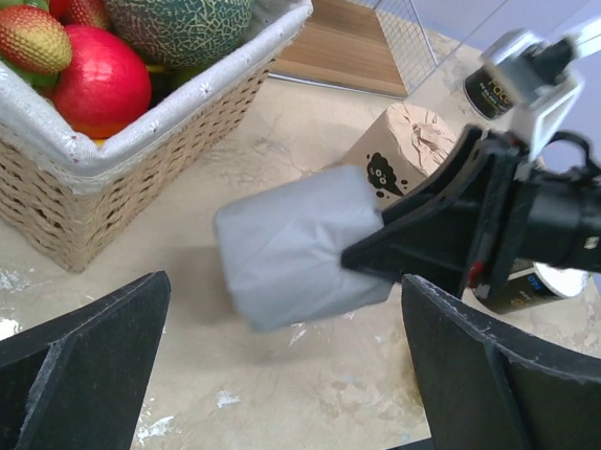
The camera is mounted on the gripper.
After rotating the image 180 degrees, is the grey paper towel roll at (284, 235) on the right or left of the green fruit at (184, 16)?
left
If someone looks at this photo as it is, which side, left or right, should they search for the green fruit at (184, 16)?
left
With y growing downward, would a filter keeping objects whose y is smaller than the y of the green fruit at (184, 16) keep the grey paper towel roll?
no
